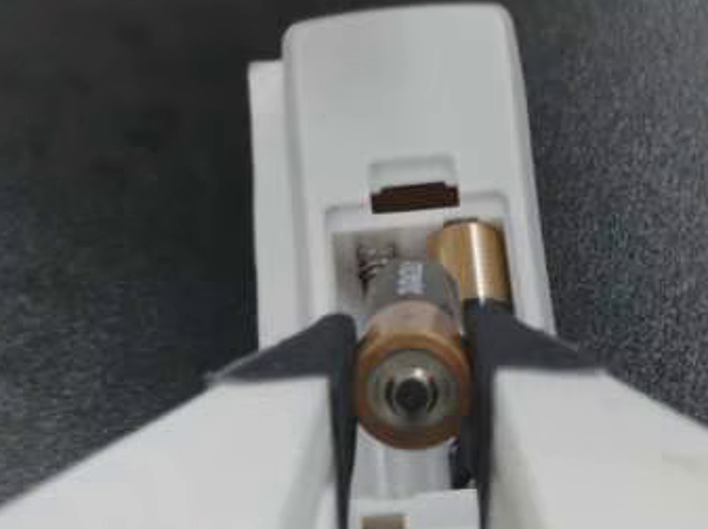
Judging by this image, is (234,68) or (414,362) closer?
(414,362)

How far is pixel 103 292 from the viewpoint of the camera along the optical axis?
0.857 feet

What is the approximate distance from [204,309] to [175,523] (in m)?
0.186

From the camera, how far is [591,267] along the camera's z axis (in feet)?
0.844

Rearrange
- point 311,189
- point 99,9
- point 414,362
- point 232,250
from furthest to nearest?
point 99,9 → point 232,250 → point 311,189 → point 414,362

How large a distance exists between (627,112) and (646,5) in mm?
30

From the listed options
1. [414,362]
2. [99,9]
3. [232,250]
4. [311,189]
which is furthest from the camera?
[99,9]

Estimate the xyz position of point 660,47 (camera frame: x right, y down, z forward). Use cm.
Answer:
(6.5, -4.6, 28.6)

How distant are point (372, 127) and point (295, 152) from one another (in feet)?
0.049

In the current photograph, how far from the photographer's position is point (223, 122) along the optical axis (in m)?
0.282

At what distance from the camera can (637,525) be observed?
2.73 inches

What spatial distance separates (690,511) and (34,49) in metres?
0.248

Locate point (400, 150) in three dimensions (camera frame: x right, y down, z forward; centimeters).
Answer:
(0.8, -2.0, 24.3)

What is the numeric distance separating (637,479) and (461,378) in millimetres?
47

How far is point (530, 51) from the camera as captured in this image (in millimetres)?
287

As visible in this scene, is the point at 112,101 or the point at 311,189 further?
the point at 112,101

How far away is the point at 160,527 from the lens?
0.235 ft

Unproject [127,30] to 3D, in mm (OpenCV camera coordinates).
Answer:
(-49, -51, 297)

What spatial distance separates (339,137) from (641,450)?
6.58 inches

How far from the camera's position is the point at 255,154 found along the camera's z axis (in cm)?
27.5

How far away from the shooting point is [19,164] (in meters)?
0.280

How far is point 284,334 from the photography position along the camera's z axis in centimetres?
25.0
